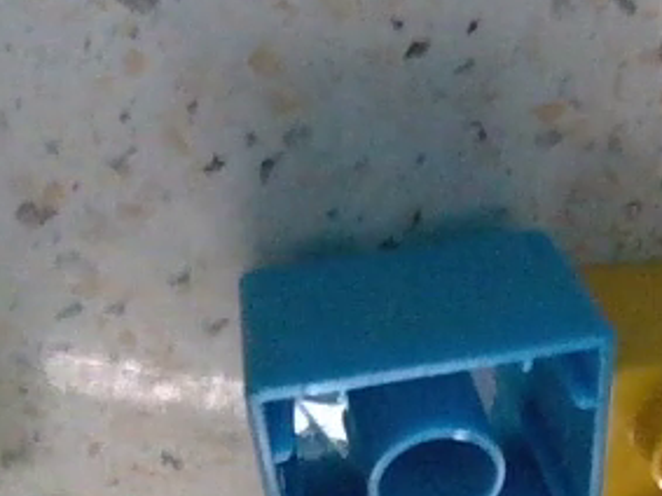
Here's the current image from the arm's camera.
camera to the spot at (3, 85) distance pls
Measure in centimetres. Leave out the unit.

8.4

Please report the distance between the lens and the spot at (59, 237). Measure in centimetres. Leave out the unit.

9.2

Give me the range from the camera to the spot at (22, 293). Measure in centimetres. Leave out the unit.

9.4

Length of the straight line joining the spot at (382, 352) and the spot at (391, 471)? Measure in centimetres. Leave out the unit.

1.7

Between the spot at (195, 333) and the spot at (382, 352), what's closest to the camera?

spot at (382, 352)

